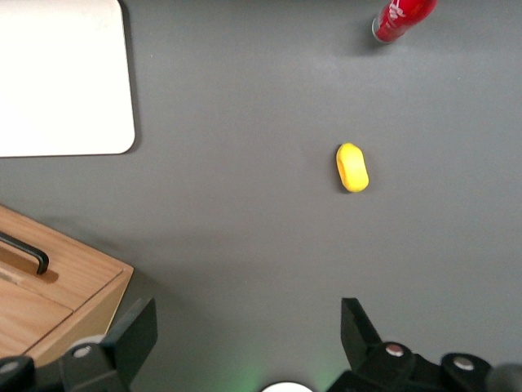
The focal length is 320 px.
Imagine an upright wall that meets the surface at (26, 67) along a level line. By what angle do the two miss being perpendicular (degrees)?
0
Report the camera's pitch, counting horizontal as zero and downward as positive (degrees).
79
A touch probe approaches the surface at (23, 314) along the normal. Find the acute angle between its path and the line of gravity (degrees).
86
